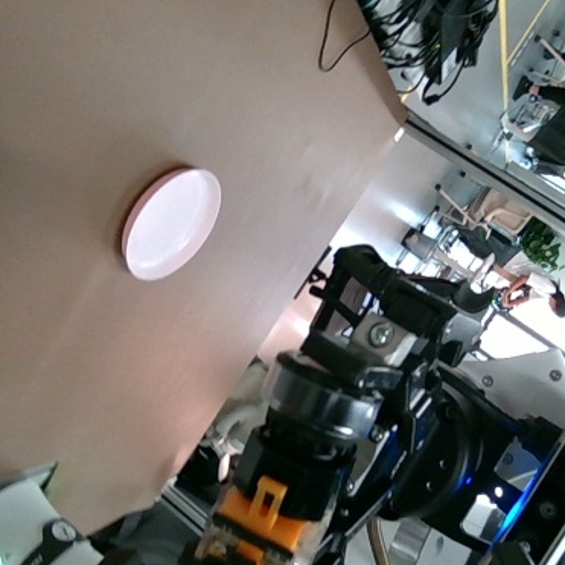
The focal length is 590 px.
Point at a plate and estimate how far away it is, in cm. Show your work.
Location: (172, 220)
Edge pixels: (135, 274), (204, 170)
Apparent span = √((204 − 135)² + (274 − 170)²) = 125 px
Real span ≈ 18.4 cm
Depth = focal length × real span ÷ apparent span = 590 × 18.4 ÷ 125 = 86.8 cm
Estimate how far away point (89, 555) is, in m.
0.92
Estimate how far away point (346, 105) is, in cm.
115.0
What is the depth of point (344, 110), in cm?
115.8
